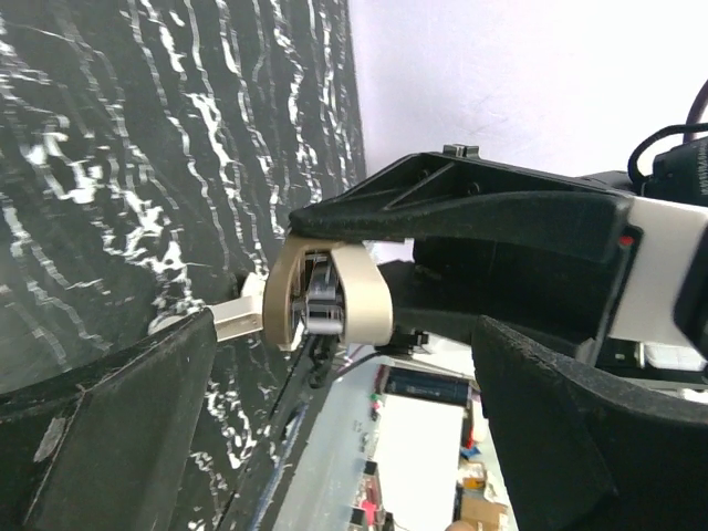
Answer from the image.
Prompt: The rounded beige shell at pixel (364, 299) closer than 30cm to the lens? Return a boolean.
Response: True

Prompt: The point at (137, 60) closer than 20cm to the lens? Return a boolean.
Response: False

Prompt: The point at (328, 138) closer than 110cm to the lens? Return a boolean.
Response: True

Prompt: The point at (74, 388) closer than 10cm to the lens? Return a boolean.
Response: True

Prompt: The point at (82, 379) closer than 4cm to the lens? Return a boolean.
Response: False

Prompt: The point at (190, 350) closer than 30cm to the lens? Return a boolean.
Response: True

